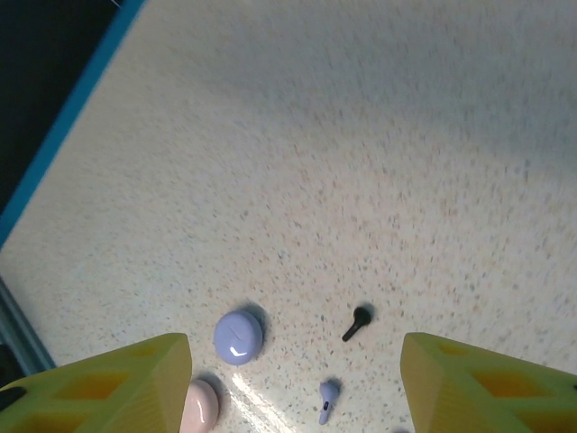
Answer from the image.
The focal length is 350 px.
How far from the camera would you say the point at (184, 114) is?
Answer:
approx. 45.9 cm
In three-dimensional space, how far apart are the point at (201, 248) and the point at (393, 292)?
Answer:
approx. 21.0 cm
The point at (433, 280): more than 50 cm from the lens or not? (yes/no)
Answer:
no
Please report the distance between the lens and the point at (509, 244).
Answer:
approx. 26.3 cm
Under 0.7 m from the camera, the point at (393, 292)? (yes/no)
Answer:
yes
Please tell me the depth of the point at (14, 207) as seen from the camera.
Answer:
approx. 61.0 cm
